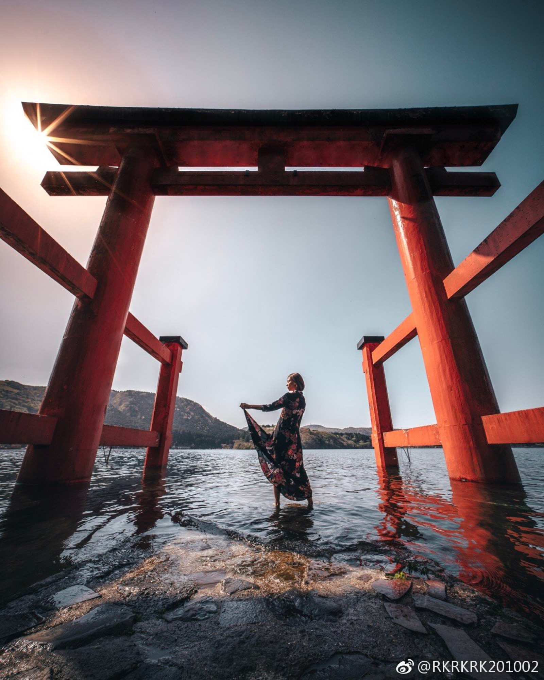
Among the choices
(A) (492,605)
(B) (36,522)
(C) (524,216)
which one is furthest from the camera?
(C) (524,216)

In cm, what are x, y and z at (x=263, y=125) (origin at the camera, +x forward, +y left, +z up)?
(637, 19, 494)

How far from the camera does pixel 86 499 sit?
145 inches

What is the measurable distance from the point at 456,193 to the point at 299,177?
379cm

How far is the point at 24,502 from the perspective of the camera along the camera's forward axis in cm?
334

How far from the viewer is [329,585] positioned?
156 cm

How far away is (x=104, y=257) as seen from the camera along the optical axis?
5.11 meters

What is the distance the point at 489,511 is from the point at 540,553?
46.5 inches

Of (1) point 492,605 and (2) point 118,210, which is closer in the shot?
(1) point 492,605

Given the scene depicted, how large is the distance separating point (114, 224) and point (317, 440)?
69.0 meters

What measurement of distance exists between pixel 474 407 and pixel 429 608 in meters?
3.65

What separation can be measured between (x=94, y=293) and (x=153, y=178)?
3.38 metres

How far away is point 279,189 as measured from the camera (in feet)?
21.0

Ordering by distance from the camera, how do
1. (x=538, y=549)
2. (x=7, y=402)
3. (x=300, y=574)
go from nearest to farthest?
1. (x=300, y=574)
2. (x=538, y=549)
3. (x=7, y=402)

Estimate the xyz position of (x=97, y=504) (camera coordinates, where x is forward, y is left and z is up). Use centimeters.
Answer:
(352, 223, -210)

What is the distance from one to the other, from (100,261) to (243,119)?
456 centimetres

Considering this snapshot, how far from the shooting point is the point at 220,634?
1.12 meters

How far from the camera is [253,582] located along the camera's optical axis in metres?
1.61

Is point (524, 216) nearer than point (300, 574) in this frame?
No

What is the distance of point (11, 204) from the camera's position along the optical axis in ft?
11.3

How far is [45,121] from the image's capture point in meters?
6.22

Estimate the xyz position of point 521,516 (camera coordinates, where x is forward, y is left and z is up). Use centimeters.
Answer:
(287, -259, -184)

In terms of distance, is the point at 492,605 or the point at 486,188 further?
the point at 486,188
